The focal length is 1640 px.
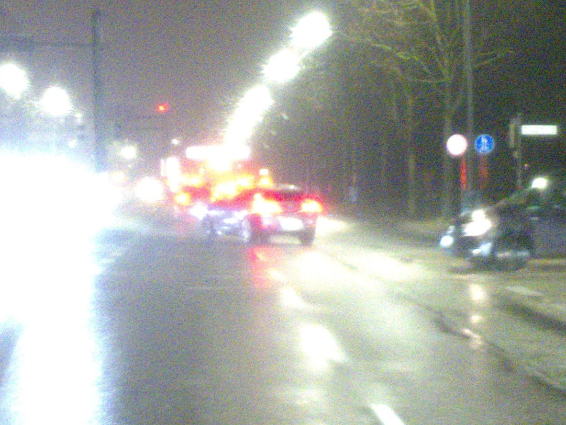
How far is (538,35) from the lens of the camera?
174 feet

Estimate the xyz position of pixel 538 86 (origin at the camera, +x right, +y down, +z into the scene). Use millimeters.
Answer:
(7136, -3499, 46205)

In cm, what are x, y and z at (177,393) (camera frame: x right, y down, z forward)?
(-78, 133, 1214)

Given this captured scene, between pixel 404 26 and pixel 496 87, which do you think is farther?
pixel 404 26

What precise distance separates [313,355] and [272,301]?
20.4 ft

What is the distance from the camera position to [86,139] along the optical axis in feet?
138

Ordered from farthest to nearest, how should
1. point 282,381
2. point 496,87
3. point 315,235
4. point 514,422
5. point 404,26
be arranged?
point 404,26 → point 496,87 → point 315,235 → point 282,381 → point 514,422

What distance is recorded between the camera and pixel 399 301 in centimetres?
2156

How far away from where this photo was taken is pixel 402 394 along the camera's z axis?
41.0 ft

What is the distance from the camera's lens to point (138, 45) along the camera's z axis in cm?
4202

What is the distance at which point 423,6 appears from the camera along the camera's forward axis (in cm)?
5846

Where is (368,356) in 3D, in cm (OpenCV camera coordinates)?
(78, 130, 1497)

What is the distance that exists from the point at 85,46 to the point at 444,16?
1743 cm

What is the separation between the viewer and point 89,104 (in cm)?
4191

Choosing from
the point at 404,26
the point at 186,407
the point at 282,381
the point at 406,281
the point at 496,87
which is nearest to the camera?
the point at 186,407

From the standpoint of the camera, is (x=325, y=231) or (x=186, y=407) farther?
(x=325, y=231)

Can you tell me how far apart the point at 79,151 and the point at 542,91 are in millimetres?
13303

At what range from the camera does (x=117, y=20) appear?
45.4 m

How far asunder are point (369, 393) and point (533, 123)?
3434 cm

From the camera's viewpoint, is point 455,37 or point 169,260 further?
point 455,37

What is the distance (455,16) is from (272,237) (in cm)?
2004

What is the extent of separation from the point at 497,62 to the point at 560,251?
29788 millimetres

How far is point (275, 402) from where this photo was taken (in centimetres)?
1187
